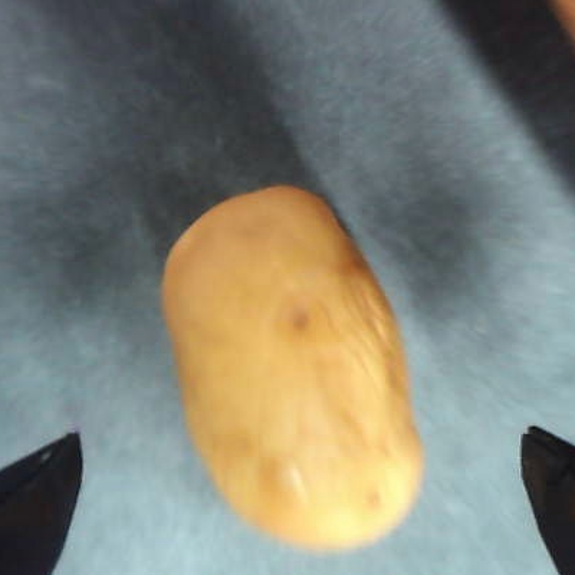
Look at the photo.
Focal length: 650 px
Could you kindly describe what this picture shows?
A slightly blurry, yellowish-brown potato lies on a blue-grey surface, with the black tips of an open gripper visible on either side.

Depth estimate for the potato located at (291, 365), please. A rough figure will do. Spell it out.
one hundred forty-three millimetres

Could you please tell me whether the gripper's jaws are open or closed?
They are open.

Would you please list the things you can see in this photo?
A yellowish-brown potato, a blue-grey surface, two black gripper tips, and a dark area with a bit of orange in the top right corner.

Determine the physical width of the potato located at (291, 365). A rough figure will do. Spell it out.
fifty-three millimetres

